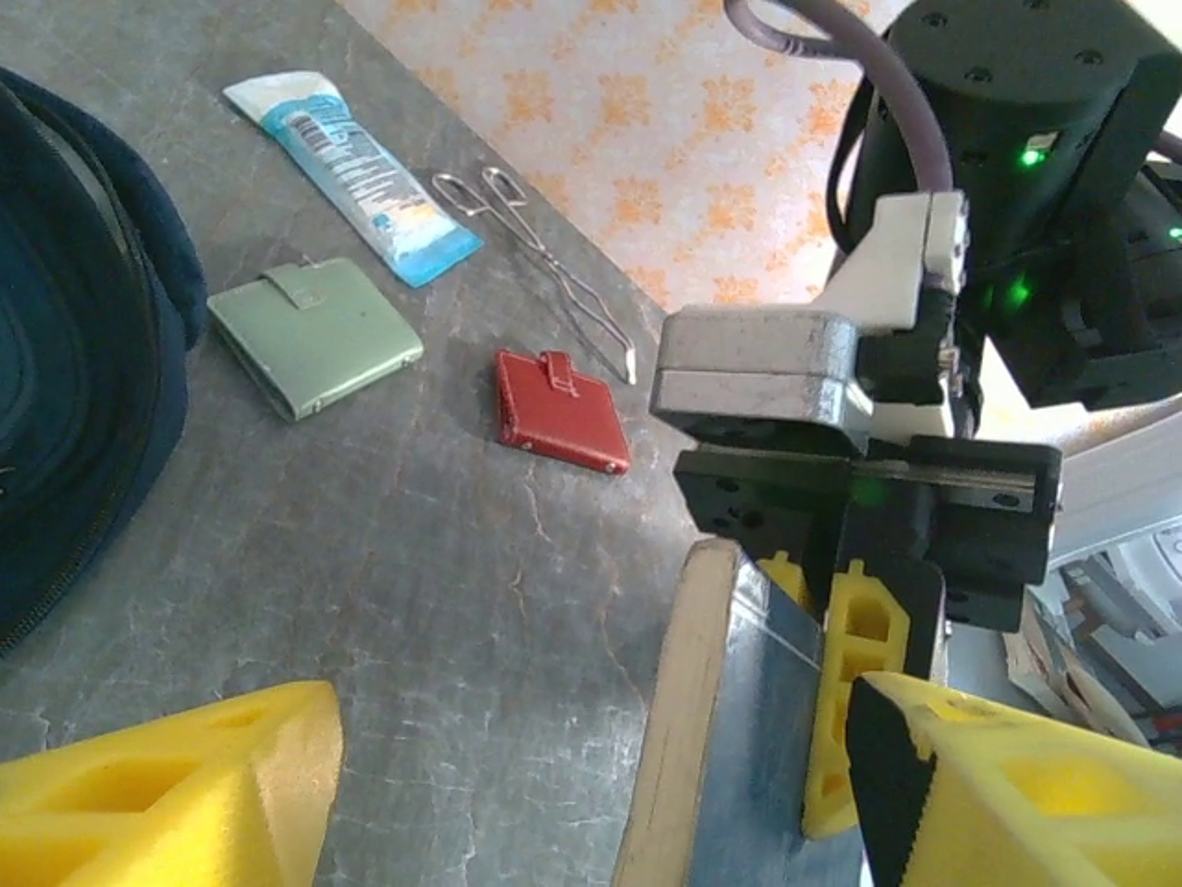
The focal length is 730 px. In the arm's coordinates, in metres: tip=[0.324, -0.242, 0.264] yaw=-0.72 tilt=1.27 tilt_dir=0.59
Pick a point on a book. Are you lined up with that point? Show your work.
Book: pixel (724, 753)
Going straight down, the gripper lands: below the picture
Error right in the picture ≈ 0.036 m
Error up in the picture ≈ 0.005 m
Picture right, in the arm's axes = (cos(yaw), sin(yaw)) = (cos(-0.72), sin(-0.72)) = (0.752, -0.659)
Picture up, in the arm's axes = (-sin(yaw), cos(yaw)) = (0.659, 0.752)
Move = error right · picture right + error up · picture up = 0.036 · (0.752, -0.659) + 0.005 · (0.659, 0.752) = (0.030, -0.020) m
Goal = tip + move = (0.324, -0.242) + (0.030, -0.020) = (0.354, -0.262) m
Length of the move = √(0.030² + (-0.020)²) = 0.036 m
Lined up (within 0.02 m)? 0.036 ≥ 0.02, so no
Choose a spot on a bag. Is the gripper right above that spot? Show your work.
Bag: pixel (100, 268)
Going straight down, the gripper lands: below the picture
Error right in the picture ≈ -0.105 m
Error up in the picture ≈ 0.202 m
Picture right, in the arm's axes = (cos(yaw), sin(yaw)) = (cos(-0.72), sin(-0.72)) = (0.752, -0.659)
Picture up, in the arm's axes = (-sin(yaw), cos(yaw)) = (0.659, 0.752)
Move = error right · picture right + error up · picture up = -0.105 · (0.752, -0.659) + 0.202 · (0.659, 0.752) = (0.054, 0.221) m
Goal = tip + move = (0.324, -0.242) + (0.054, 0.221) = (0.378, -0.021) m
Length of the move = √(0.054² + 0.221²) = 0.228 m
Lined up (within 0.02 m)? 0.228 ≥ 0.02, so no
